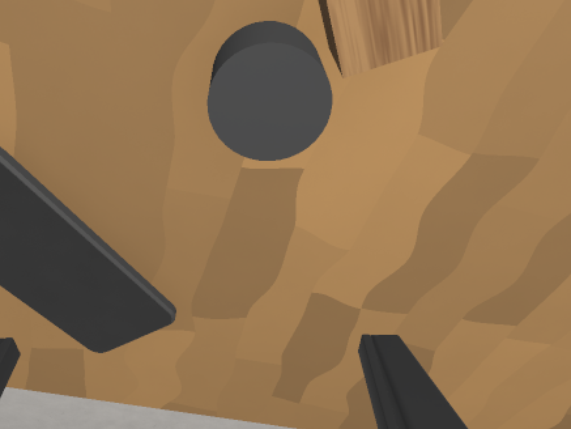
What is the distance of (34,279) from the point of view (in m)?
0.242

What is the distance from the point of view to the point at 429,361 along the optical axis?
1.070 ft

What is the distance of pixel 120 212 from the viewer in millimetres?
228

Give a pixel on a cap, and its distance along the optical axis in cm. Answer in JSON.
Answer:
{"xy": [268, 92], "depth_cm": 16.5}

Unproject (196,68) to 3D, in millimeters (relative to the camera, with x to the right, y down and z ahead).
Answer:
(-38, -62, 186)

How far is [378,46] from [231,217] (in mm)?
117

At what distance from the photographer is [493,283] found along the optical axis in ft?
0.917

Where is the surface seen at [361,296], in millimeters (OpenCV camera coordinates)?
(46, 50, 280)

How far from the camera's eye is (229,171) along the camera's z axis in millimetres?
218

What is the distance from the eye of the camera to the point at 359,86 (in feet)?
0.648

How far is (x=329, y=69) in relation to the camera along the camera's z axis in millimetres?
192

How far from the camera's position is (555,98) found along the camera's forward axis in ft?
0.684

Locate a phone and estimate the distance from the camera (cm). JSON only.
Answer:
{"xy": [37, 249], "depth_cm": 22.9}

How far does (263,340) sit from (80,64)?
20.5cm
